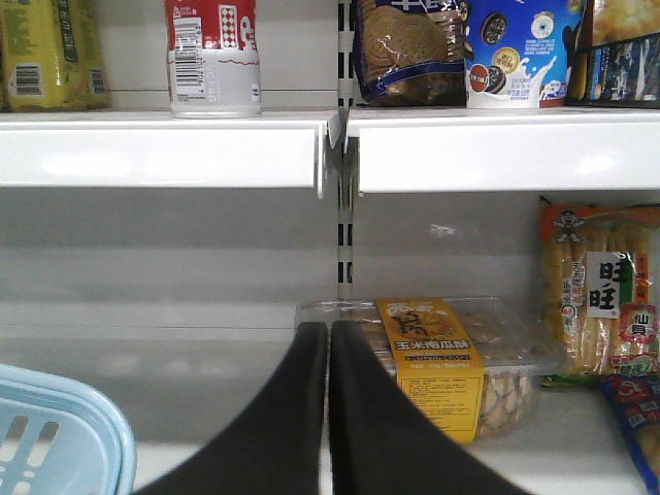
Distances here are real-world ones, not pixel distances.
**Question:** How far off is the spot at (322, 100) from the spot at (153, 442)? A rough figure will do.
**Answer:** 390 millimetres

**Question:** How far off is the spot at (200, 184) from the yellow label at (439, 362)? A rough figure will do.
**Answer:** 267 millimetres

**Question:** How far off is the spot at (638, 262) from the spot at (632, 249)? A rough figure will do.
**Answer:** 15 millimetres

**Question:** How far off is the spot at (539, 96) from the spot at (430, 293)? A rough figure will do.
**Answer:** 328 millimetres

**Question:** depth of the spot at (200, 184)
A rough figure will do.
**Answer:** 242 millimetres

